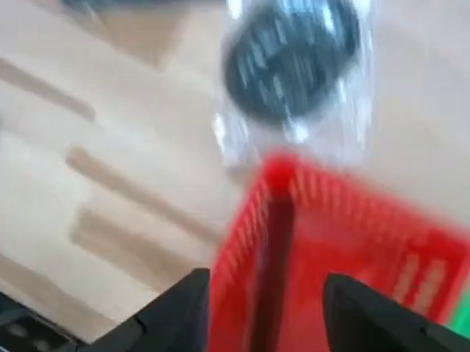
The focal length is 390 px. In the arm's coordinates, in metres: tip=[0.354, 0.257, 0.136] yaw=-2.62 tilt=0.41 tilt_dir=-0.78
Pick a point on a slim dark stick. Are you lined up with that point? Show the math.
Slim dark stick: pixel (273, 284)
Going straight down, the gripper lands at: (271, 253)
Offset right in the picture: about 0.001 m
Offset up in the picture: about -0.019 m
Picture right, in the arm's axes = (cos(yaw), sin(yaw)) = (cos(-2.62), sin(-2.62)) = (-0.867, -0.498)
Picture up, in the arm's axes = (-sin(yaw), cos(yaw)) = (0.498, -0.867)
Move = offset right * picture right + offset up * picture up = 0.001 * (-0.867, -0.498) + (-0.019) * (0.498, -0.867) = (-0.010, 0.016) m
Target = tip + move = (0.354, 0.257) + (-0.010, 0.016) = (0.344, 0.273) m
Distance to move = sqrt((-0.010)^2 + 0.016^2) = 0.019 m
Lined up (within 0.02 m)? 0.019 < 0.02, so yes
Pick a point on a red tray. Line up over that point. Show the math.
Red tray: pixel (375, 264)
Going straight down, the gripper lands at: (271, 253)
Offset right in the picture: about 0.065 m
Offset up in the picture: about -0.006 m
Picture right, in the arm's axes = (cos(yaw), sin(yaw)) = (cos(-2.62), sin(-2.62)) = (-0.867, -0.498)
Picture up, in the arm's axes = (-sin(yaw), cos(yaw)) = (0.498, -0.867)
Move = offset right * picture right + offset up * picture up = 0.065 * (-0.867, -0.498) + (-0.006) * (0.498, -0.867) = (-0.059, -0.027) m
Target = tip + move = (0.354, 0.257) + (-0.059, -0.027) = (0.295, 0.230) m
Distance to move = sqrt((-0.059)^2 + (-0.027)^2) = 0.065 m
Lined up to begin with (within 0.02 m)? 0.065 >= 0.02, so no
